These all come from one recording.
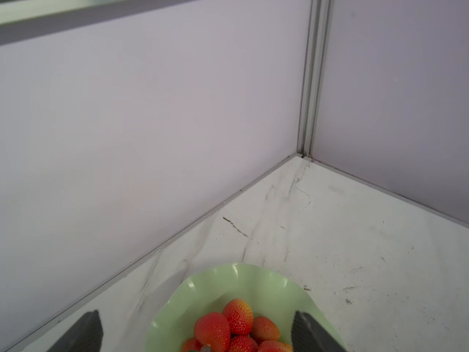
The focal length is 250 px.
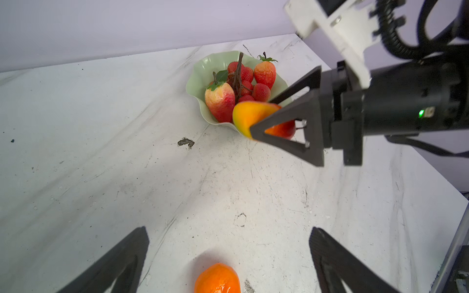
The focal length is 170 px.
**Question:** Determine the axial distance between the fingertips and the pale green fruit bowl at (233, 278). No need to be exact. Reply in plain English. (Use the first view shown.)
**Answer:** Looks like 20cm.

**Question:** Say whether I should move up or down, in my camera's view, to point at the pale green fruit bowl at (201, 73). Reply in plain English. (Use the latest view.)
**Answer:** Go up.

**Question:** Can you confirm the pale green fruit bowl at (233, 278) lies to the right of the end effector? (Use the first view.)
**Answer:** Yes.

